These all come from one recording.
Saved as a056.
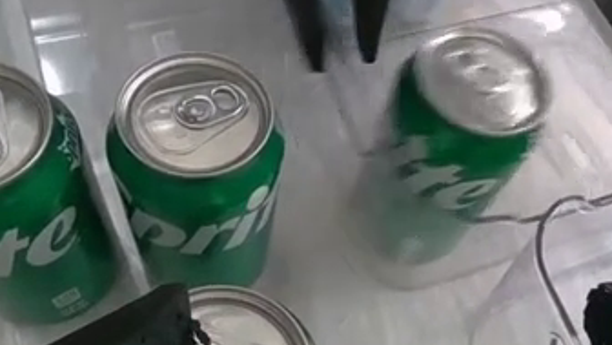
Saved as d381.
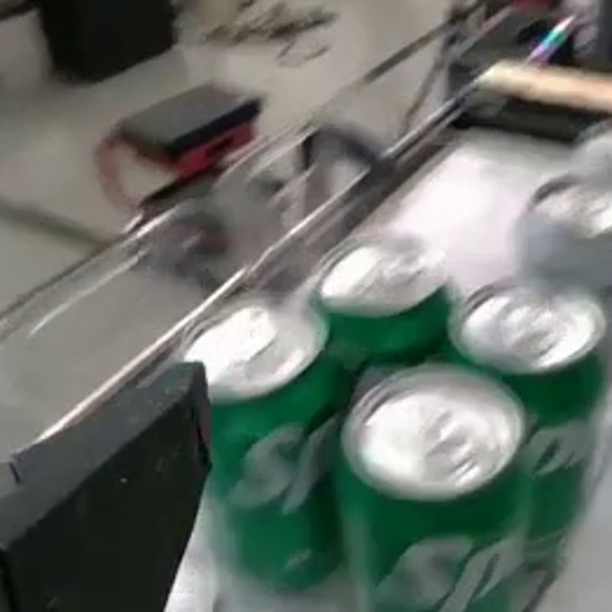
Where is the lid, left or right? Right
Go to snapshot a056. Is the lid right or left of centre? Left
